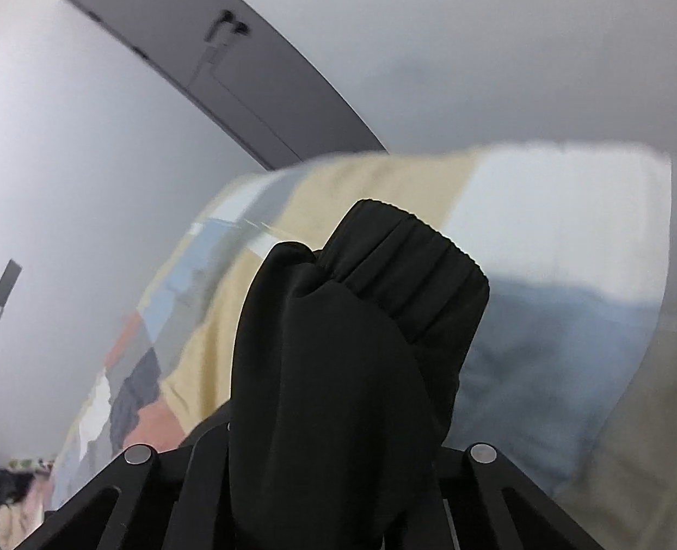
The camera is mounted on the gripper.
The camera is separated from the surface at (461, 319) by 0.09 m.
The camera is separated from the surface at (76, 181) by 1.25 m.
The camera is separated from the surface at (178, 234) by 1.64 m.
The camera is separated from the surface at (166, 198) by 1.56 m.
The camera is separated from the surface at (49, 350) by 1.27 m.
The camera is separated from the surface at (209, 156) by 1.65 m.
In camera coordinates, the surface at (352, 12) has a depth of 0.65 m.
